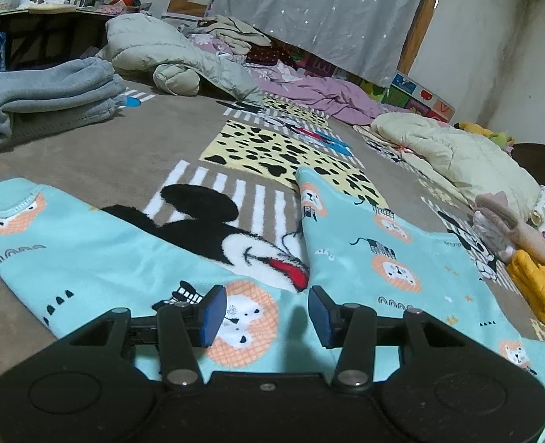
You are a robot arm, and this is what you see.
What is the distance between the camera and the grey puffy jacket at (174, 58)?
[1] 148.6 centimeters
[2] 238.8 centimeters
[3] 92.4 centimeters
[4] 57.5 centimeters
4
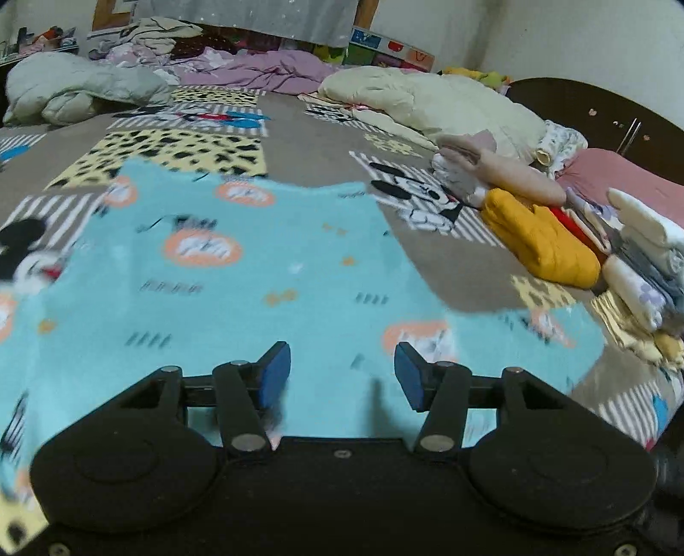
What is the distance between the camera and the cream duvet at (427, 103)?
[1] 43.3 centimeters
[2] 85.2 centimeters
2
